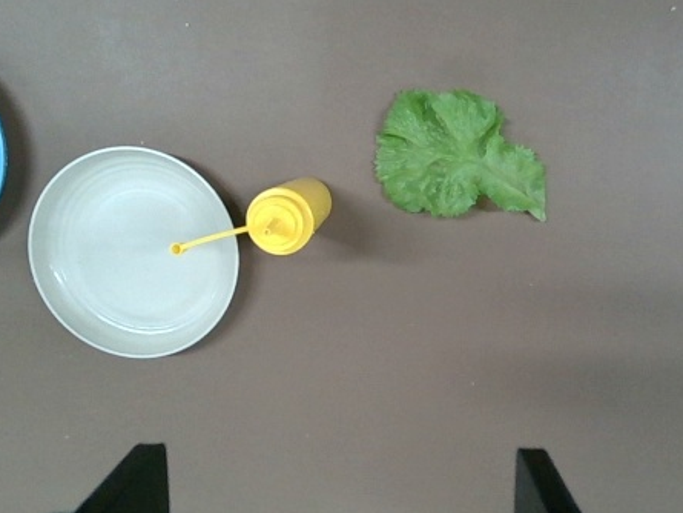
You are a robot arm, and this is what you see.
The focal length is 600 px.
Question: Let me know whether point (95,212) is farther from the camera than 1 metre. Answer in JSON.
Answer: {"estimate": false}

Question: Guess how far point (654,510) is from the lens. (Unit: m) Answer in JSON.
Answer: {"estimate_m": 0.578}

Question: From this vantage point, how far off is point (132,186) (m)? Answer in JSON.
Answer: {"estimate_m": 0.567}

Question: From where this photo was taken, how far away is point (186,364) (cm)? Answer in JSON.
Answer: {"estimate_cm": 60.3}

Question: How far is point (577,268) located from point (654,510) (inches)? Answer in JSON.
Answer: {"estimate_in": 10.5}

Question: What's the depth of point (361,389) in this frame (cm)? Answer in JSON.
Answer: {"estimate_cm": 58.7}

